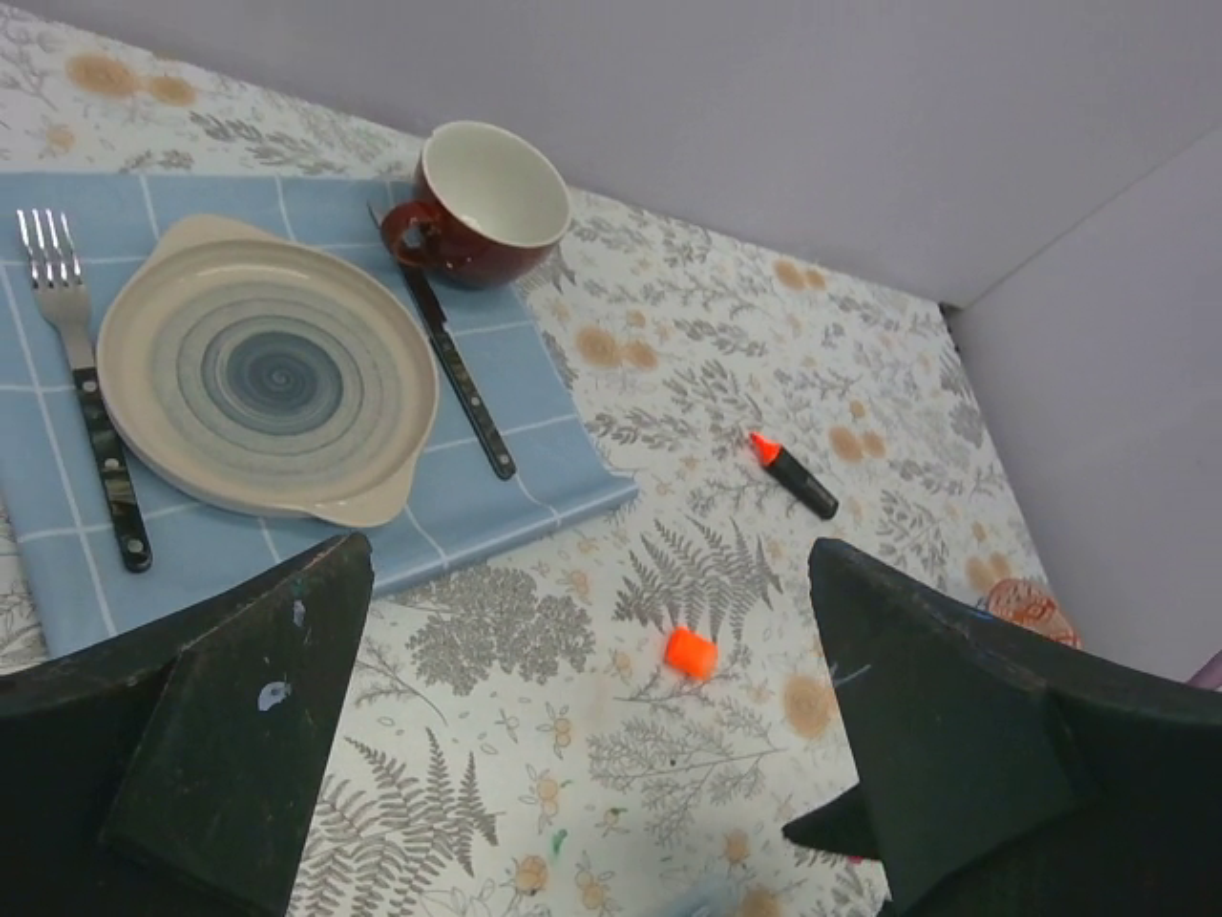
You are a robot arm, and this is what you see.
width of the red cup:
10.0 centimetres
camera-to-bright orange cap @ (694, 654) distance:
49.6 centimetres
distance from camera to the plate:
44.3 centimetres
the fork or the dark slim knife @ (422, 291) farther away:
the dark slim knife
